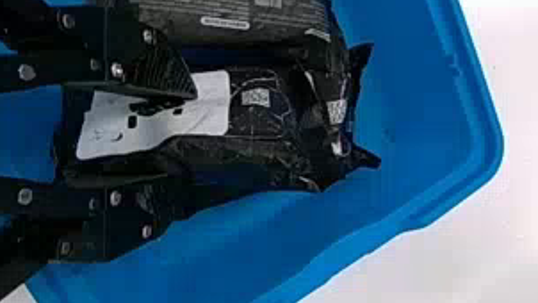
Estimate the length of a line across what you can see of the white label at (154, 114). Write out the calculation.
Physical size ~ 6.2 cm
Endpoints: (83, 129), (230, 99)
Size in pixels = sqrt((230 - 83)**2 + (129 - 99)**2) = 150 px
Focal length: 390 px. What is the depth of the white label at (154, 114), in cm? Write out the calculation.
Depth = focal length * physical size / size in pixels = 390 * 6.2 / 150 = 16.1 cm
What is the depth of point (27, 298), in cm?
20.5
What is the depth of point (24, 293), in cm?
20.4
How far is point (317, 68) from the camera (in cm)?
22.3
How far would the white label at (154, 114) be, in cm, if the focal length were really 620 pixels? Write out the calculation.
Depth = focal length * physical size / size in pixels = 620 * 6.2 / 150 = 25.6 cm
